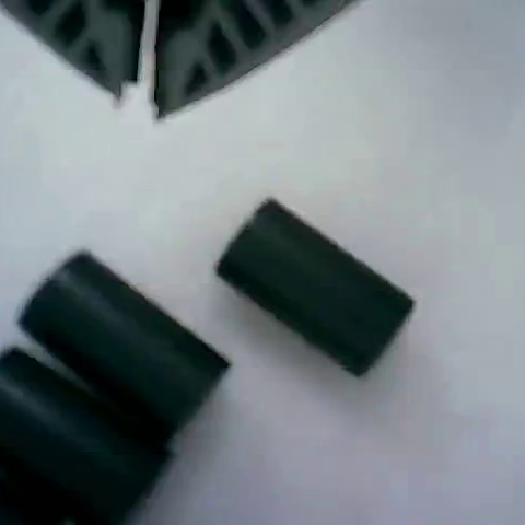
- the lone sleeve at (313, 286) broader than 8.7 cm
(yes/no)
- No.
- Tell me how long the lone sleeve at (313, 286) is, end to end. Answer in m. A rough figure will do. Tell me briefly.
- The estimate for the length of the lone sleeve at (313, 286) is 0.07 m.
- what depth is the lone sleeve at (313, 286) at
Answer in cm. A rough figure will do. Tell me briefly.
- In this image, the depth of the lone sleeve at (313, 286) is roughly 19 cm.
